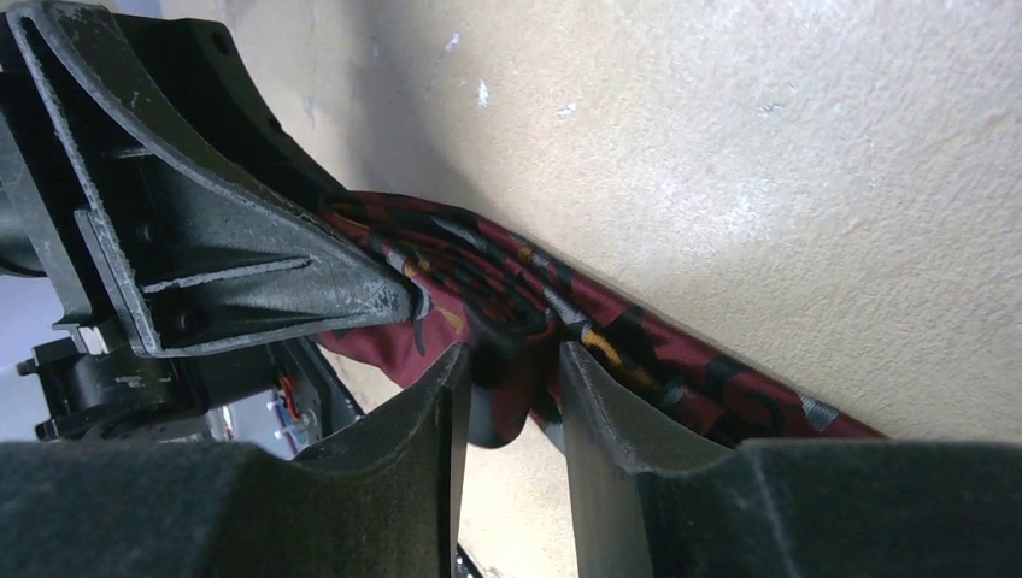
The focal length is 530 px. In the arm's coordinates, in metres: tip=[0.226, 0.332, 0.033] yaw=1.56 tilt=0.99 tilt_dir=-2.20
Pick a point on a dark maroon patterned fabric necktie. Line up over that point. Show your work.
Dark maroon patterned fabric necktie: pixel (501, 298)
Where the gripper would land: (515, 351)
Error right in the image: about -0.014 m
Error up in the image: about 0.010 m
Image right, in the arm's axes = (cos(yaw), sin(yaw)) = (cos(1.56), sin(1.56)) = (0.011, 1.000)
Image up, in the arm's axes = (-sin(yaw), cos(yaw)) = (-1.000, 0.011)
Move = error right * image right + error up * image up = -0.014 * (0.011, 1.000) + 0.010 * (-1.000, 0.011) = (-0.010, -0.014) m
Target = tip + move = (0.226, 0.332) + (-0.010, -0.014) = (0.216, 0.318) m
Distance to move = sqrt((-0.010)^2 + (-0.014)^2) = 0.017 m
Lined up already (within 0.02 m)? 0.017 < 0.02, so yes
